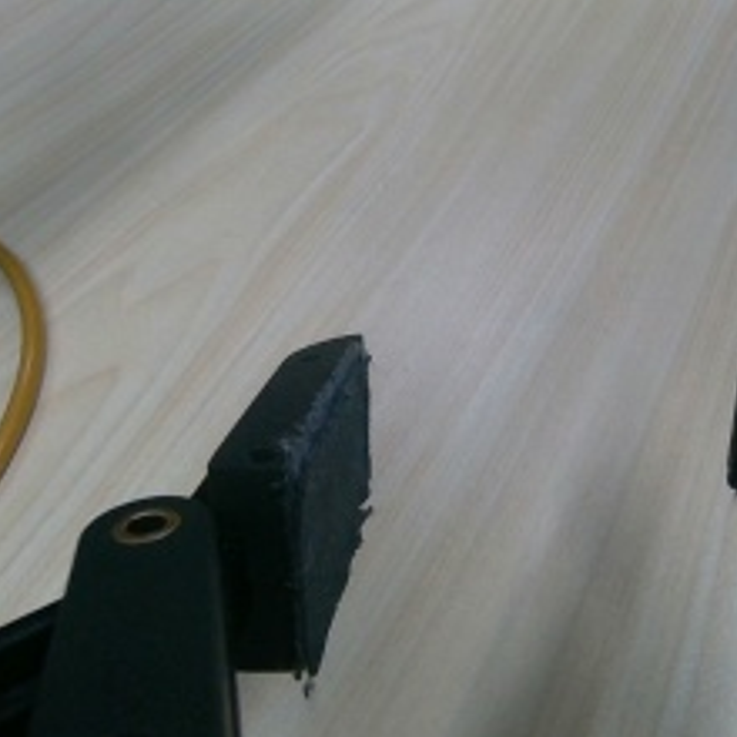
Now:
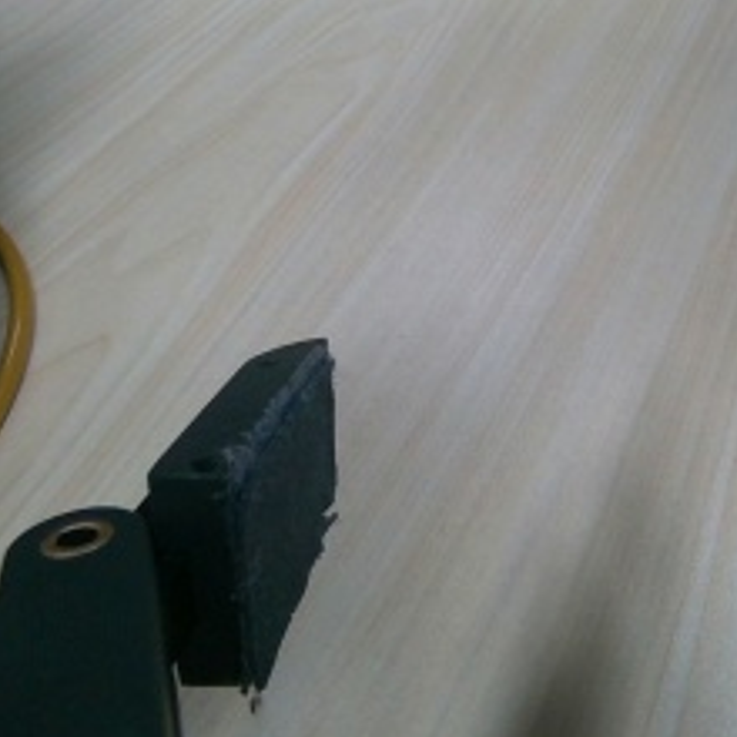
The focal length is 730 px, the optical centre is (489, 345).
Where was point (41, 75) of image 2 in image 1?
[56, 109]
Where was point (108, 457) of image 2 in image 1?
[116, 487]
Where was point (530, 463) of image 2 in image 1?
[532, 497]
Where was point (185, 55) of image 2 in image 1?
[196, 89]
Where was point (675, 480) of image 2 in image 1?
[674, 514]
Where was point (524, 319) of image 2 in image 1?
[526, 353]
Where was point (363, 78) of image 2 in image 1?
[369, 113]
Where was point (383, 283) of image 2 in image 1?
[388, 316]
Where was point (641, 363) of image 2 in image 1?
[641, 397]
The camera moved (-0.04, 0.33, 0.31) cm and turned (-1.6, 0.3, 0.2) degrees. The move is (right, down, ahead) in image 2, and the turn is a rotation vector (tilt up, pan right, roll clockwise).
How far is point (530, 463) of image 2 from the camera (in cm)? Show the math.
Match in image 1: (532, 497)
Lens distortion: small
Corrected for the turn = (532, 497) rotated by (1.6, -0.3, -0.2) degrees = (528, 476)
Shift in y = 476 - 463 = 13 px
Pixels from centre = 476 - 345 = 131 px
Depth = (focal length * move down - pixels from centre * move ahead) / shift = (730 * 0.33 - 131 * 0.31) / 13 = (240.9 - 40.61) / 13 = 200.29 / 13 = 15.4 cm
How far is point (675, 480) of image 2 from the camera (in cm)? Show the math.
Match in image 1: (674, 514)
Lens distortion: small
Corrected for the turn = (674, 514) rotated by (1.6, -0.3, -0.2) degrees = (669, 492)
Shift in y = 492 - 480 = 12 px
Pixels from centre = 492 - 345 = 147 px
Depth = (focal length * move down - pixels from centre * move ahead) / shift = (730 * 0.33 - 147 * 0.31) / 12 = (240.9 - 45.57) / 12 = 195.33 / 12 = 16.3 cm
